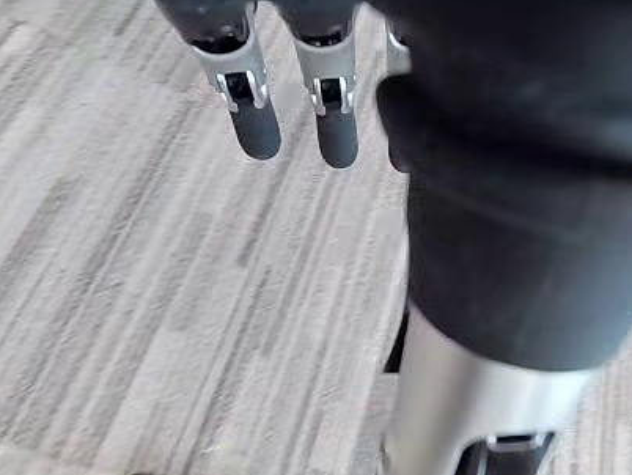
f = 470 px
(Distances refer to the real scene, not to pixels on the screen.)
(1) I'd like to know the distance between the spot at pixel (502, 392) and the spot at pixel (543, 250).
Solution: 1.3 inches
(2) What distance separates the spot at pixel (414, 184) from the camera?
Solution: 2.8 inches
(3) the depth at the spot at pixel (555, 469)?
Solution: 23.9 inches
